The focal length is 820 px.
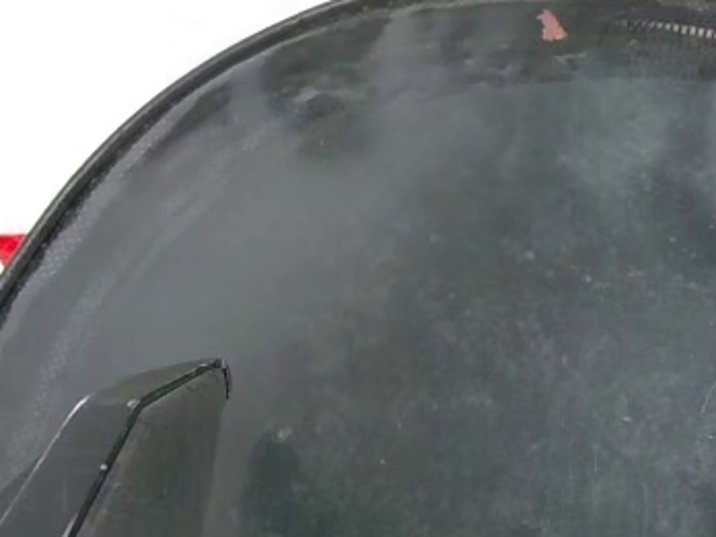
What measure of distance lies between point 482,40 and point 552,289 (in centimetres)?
4.7

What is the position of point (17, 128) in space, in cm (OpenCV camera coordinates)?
(-6.4, -2.6, 16.0)

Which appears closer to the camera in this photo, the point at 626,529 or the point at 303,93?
the point at 626,529

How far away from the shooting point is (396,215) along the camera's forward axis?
0.124m

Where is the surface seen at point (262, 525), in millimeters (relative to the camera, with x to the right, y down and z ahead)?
(-12, 33, 104)

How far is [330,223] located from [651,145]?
0.050 meters

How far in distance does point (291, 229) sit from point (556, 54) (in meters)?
0.052

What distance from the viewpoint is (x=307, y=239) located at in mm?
124

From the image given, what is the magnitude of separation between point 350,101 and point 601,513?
0.076 m

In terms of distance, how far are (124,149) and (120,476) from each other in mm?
73

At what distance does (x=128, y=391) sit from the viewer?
0.288ft

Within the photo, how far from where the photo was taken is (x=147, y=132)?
134 mm

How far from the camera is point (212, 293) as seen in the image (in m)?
0.121

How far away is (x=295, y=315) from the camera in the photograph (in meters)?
0.118

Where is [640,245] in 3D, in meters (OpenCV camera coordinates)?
(0.040, -0.003, 0.114)

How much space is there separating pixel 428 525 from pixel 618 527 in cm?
2.3

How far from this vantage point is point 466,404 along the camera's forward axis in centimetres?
10.7

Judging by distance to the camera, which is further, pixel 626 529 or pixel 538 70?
pixel 538 70

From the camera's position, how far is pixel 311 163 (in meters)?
0.131

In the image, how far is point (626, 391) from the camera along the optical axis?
0.342 feet
